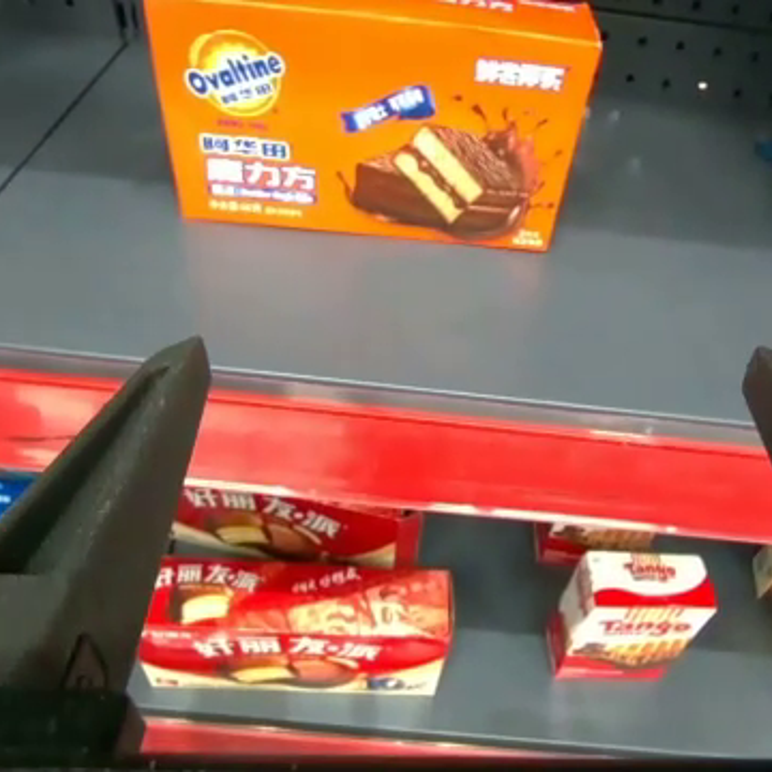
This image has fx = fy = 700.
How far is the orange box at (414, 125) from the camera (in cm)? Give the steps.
Real size ≈ 17.7 cm
Edge pixels: (166, 125), (580, 125)
Size in the image = 580 - 166 = 414 px
Depth = focal length * real size / size in the image = 700 * 17.7 / 414 = 29.9 cm
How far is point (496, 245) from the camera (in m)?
0.348
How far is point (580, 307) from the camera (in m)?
0.324
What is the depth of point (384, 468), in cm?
27.7
